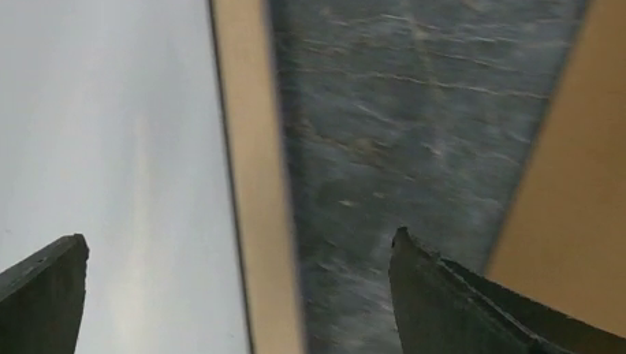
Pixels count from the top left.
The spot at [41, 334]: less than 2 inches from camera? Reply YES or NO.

NO

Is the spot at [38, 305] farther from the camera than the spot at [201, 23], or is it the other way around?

The spot at [201, 23]

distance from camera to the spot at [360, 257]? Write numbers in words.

Nine inches

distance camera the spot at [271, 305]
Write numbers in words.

Eight inches

